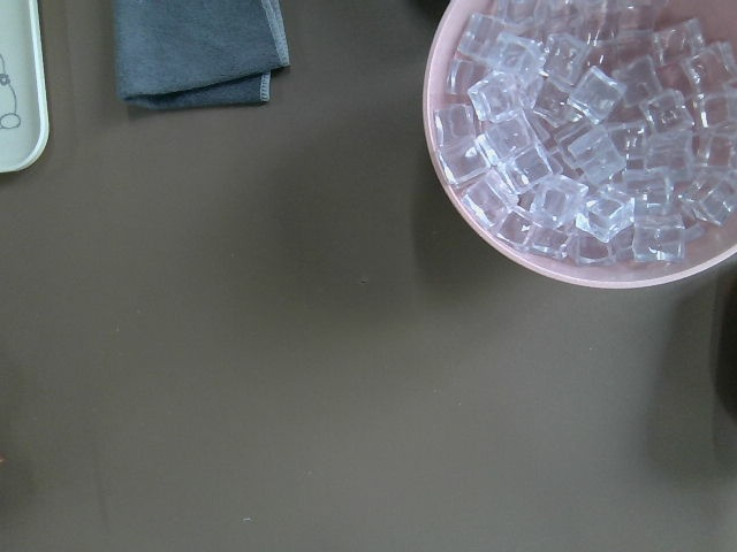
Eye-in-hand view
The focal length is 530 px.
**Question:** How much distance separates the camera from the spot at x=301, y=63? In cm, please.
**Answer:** 39.3

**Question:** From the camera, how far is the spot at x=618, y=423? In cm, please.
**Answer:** 37.4

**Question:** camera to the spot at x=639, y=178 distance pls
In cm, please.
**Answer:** 31.0

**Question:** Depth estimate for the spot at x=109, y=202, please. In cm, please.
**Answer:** 41.7

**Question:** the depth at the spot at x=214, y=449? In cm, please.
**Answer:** 41.4

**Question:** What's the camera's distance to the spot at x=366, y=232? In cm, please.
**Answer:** 39.2

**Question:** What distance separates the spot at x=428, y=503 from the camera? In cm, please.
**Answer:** 39.4

